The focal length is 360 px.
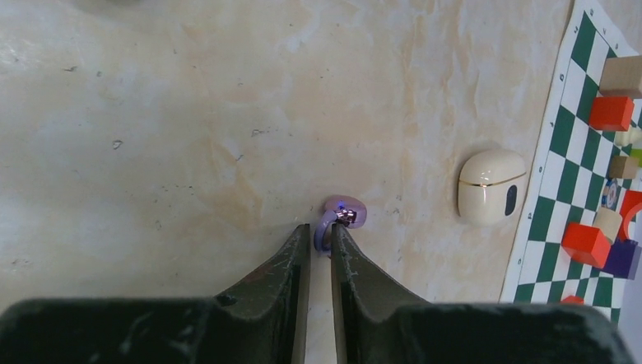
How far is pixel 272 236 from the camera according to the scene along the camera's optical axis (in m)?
0.144

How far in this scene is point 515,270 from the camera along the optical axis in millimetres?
277

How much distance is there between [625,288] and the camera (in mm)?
457

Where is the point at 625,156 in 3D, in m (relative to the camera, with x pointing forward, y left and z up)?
(0.364, -0.322, 0.027)

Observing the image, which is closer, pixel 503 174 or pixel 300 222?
pixel 300 222

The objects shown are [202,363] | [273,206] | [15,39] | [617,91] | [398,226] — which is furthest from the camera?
[617,91]

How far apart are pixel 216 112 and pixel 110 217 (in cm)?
4.7

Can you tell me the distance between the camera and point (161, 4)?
108mm

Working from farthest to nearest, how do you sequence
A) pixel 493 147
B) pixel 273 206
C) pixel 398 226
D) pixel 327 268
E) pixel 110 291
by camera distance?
pixel 493 147 > pixel 398 226 > pixel 327 268 > pixel 273 206 > pixel 110 291

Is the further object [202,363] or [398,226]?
[398,226]

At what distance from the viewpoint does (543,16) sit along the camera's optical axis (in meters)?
0.242

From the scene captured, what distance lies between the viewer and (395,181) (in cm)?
18.1

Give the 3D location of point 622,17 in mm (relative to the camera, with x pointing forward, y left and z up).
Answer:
(329, -287, 156)

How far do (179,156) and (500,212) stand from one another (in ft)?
0.578

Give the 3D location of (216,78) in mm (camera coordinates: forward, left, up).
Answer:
(121, 35, 35)

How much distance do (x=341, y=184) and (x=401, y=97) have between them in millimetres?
54

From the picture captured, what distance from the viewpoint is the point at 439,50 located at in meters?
0.185

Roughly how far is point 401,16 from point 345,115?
0.185 feet

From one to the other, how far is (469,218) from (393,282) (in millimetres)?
137

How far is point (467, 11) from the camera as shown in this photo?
19.3cm

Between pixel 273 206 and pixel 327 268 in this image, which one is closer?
pixel 273 206

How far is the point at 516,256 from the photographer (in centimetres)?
27.4

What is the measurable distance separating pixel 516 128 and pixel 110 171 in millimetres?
245
